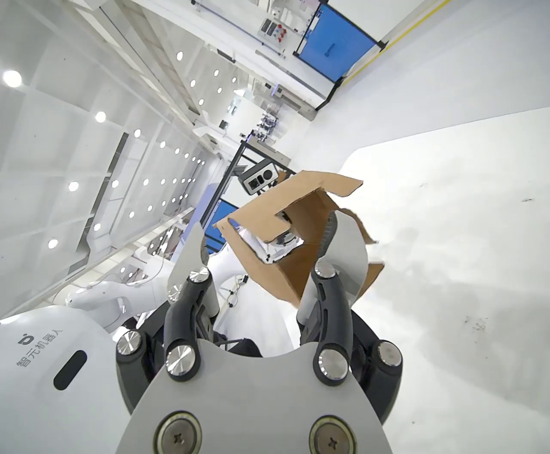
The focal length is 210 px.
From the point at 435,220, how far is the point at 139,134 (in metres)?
5.286

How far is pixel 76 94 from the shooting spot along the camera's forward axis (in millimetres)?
2820

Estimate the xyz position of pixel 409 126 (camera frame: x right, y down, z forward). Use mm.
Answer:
(1189, -752, 1516)

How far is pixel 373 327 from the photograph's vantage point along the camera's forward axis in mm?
345

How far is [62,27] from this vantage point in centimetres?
221.1

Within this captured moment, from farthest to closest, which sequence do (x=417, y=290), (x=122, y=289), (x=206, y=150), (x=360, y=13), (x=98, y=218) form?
1. (x=206, y=150)
2. (x=98, y=218)
3. (x=360, y=13)
4. (x=122, y=289)
5. (x=417, y=290)

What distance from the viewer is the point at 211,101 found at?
554.1 cm

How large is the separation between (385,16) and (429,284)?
3505 mm

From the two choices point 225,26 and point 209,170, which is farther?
point 209,170

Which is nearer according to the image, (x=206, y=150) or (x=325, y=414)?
(x=325, y=414)

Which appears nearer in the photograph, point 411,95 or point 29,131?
point 411,95

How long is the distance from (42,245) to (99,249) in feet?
4.297

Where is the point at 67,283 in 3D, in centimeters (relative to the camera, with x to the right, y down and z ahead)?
(-392.3, 125.6, 417.1)

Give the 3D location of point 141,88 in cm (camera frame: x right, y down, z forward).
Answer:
(-223.1, -256.2, 384.8)

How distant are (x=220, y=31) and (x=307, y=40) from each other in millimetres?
1386

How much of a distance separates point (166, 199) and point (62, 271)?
297.5 cm

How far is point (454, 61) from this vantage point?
1.284 metres

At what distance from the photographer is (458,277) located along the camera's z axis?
0.257 metres

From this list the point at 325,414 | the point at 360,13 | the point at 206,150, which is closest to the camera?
the point at 325,414

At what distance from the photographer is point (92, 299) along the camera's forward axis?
50.9 cm

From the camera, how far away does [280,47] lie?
344.0 centimetres

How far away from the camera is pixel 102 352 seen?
0.358m

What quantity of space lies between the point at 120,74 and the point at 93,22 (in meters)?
0.943
